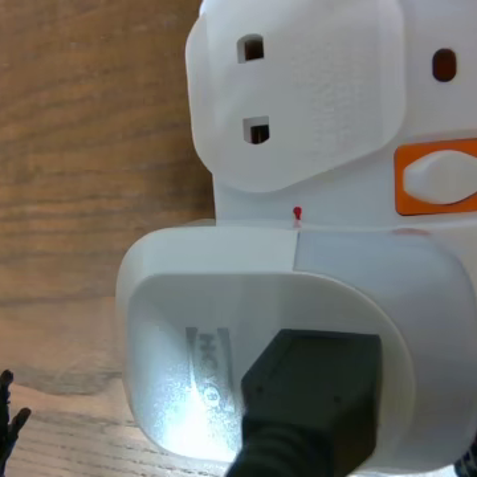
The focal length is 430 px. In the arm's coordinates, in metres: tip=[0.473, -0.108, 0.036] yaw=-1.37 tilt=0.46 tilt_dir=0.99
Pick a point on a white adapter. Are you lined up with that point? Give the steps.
White adapter: pixel (346, 88)
Going straight down, the gripper lands at: (201, 394)
Gap right in the picture ~ 0.028 m
Gap up in the picture ~ 0.067 m
Picture right, in the arm's axes = (cos(yaw), sin(yaw)) = (cos(-1.37), sin(-1.37)) = (0.199, -0.980)
Picture up, in the arm's axes = (-sin(yaw), cos(yaw)) = (0.980, 0.199)
Move = gap right * picture right + gap up * picture up = 0.028 * (0.199, -0.980) + 0.067 * (0.980, 0.199) = (0.071, -0.014) m
Goal = tip + move = (0.473, -0.108) + (0.071, -0.014) = (0.544, -0.122) m
Distance to move = sqrt(0.071**2 + (-0.014)**2) = 0.072 m
Lined up (within 0.02 m)? 0.072 >= 0.02, so no
